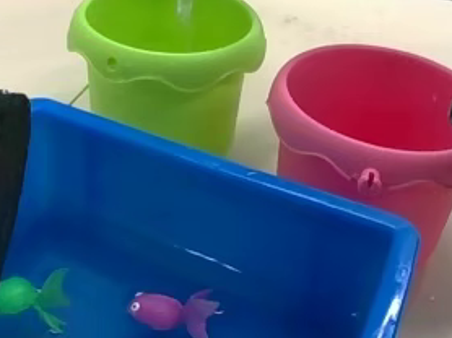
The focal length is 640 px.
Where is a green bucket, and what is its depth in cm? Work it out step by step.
Position in the image: (166, 77)
Edges: (71, 21), (242, 80)
Span in the image = sqrt((242 - 71)**2 + (80 - 21)**2) = 181 px
Real span ~ 10.2 cm
Distance = focal length * real span / span in the image = 640 * 10.2 / 181 = 36.1 cm
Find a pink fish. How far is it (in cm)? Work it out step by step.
Position in the image: (158, 312)
Edges: (135, 297), (208, 316)
Span in the image = sqrt((208 - 135)**2 + (316 - 297)**2) = 75 px
Real span ~ 3.5 cm
Distance = focal length * real span / span in the image = 640 * 3.5 / 75 = 29.9 cm
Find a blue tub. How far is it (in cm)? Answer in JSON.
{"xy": [101, 223], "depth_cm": 31.7}
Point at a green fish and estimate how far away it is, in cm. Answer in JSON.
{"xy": [18, 296], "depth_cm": 28.3}
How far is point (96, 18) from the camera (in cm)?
39.0
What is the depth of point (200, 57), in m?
0.338
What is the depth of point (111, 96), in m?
0.358
